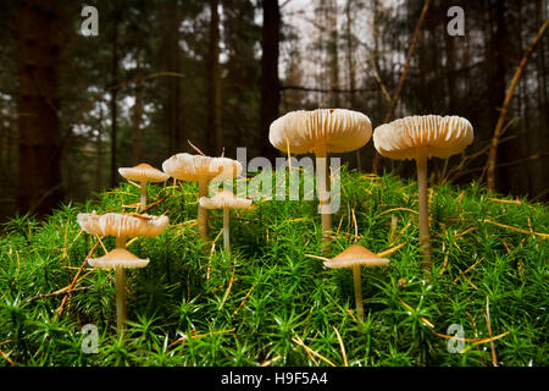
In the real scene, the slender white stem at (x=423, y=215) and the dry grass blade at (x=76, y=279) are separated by 0.153 m, point to point.
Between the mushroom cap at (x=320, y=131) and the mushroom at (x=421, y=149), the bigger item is the mushroom.
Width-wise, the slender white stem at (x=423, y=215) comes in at 0.004 m.
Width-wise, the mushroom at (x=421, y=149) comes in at 0.039 m.
